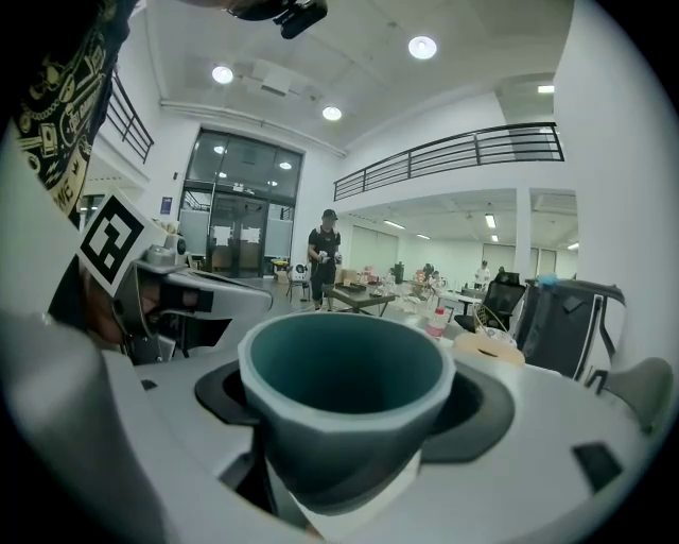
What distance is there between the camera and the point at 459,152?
2.264 m

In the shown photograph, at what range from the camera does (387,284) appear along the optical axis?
5.696 ft

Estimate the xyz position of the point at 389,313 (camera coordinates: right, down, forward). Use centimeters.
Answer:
(90.8, 86.6, 304.1)

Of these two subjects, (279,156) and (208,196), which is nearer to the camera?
(208,196)

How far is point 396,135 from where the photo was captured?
11.539 ft

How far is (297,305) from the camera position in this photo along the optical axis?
9.926ft

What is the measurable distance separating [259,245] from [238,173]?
8.021 feet

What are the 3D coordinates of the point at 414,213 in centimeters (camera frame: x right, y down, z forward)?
(199.0, -160.9, 418.9)

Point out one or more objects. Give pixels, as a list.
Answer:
- cup [342,393]

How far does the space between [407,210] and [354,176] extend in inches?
84.00

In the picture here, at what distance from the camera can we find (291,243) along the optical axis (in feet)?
17.848

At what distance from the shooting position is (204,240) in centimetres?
382.0

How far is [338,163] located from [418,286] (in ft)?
18.513

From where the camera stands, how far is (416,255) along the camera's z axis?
623.4 centimetres

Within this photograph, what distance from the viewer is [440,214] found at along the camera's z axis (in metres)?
3.763

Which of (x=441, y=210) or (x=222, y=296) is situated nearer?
(x=222, y=296)

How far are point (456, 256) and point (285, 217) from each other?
6.413m

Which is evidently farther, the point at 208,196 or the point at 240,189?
the point at 240,189
